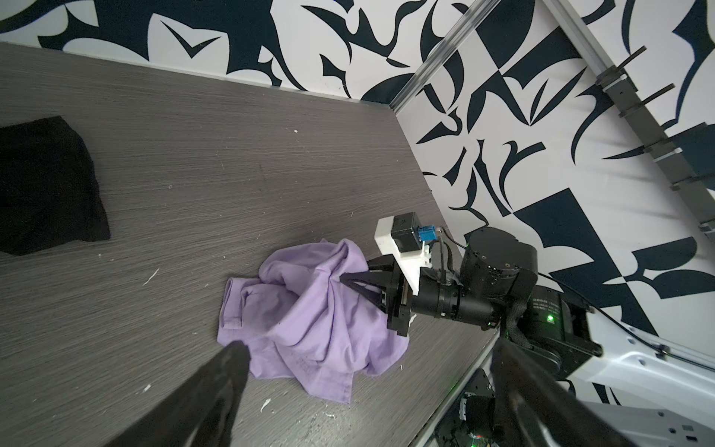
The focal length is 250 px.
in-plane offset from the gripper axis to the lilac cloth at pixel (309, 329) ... Left by 67 millimeters, then down by 168 millimeters.
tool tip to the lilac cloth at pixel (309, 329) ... 238 millimeters.
